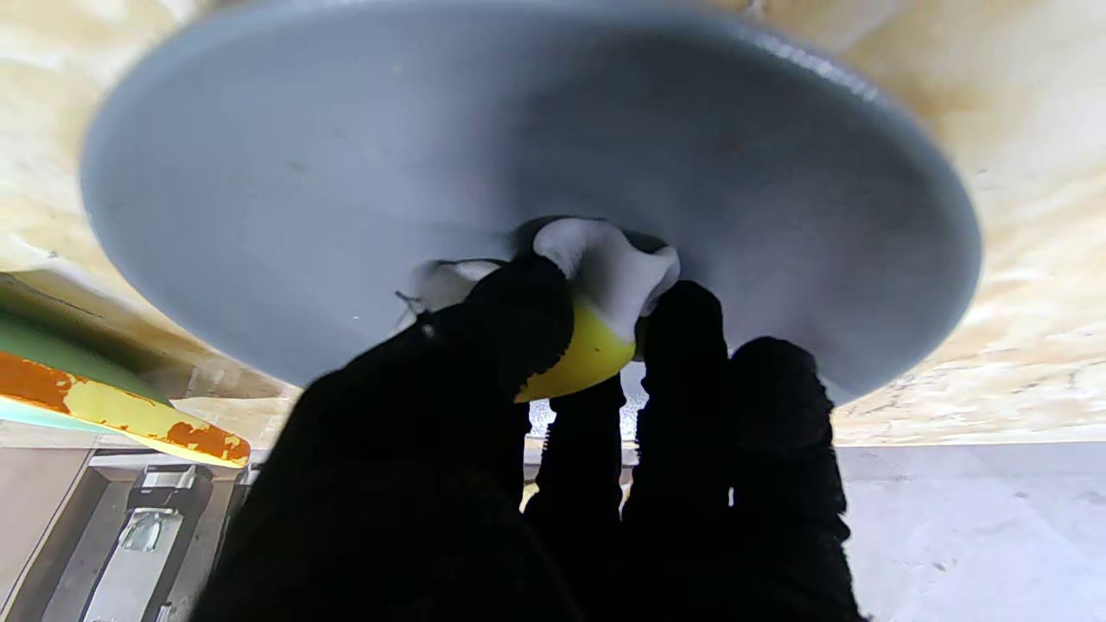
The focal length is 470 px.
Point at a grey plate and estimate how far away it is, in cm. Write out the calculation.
Location: (259, 173)
Edge pixels: (80, 179), (973, 209)
Size in pixels = sqrt((973 - 80)^2 + (209 - 179)^2) = 894 px
Actual size ≈ 13.4 cm
Distance from the camera = focal length * actual size / size in pixels = 470 * 13.4 / 894 = 7.0 cm
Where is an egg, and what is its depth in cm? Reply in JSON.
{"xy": [595, 303], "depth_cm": 11.4}
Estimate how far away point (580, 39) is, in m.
0.054
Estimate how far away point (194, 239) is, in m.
0.092
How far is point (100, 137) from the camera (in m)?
0.065
